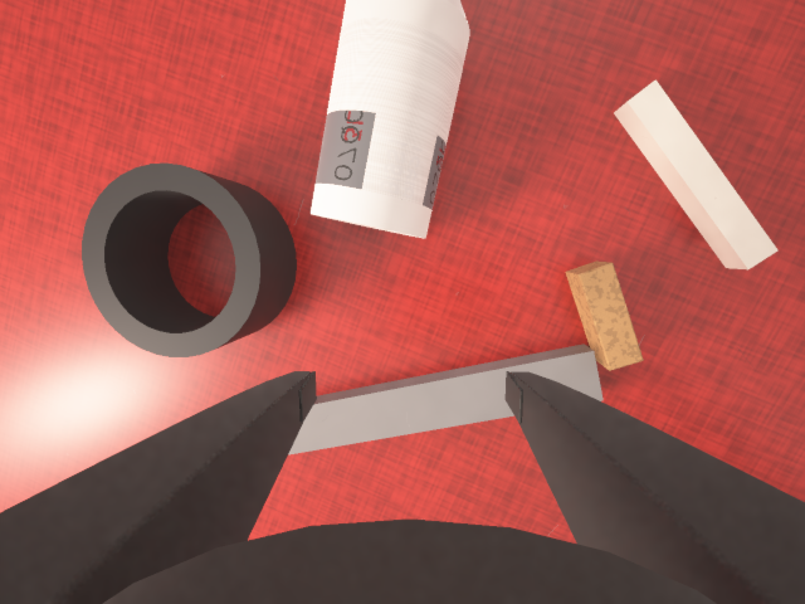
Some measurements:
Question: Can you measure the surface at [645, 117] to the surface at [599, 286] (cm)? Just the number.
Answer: 8.8

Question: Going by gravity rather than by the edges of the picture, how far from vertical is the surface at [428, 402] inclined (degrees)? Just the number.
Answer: 90

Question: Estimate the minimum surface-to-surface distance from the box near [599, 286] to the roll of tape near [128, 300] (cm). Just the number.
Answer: 16.5

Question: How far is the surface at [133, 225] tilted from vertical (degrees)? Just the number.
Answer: 0

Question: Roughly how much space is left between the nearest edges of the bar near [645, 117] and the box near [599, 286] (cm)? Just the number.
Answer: 5.3

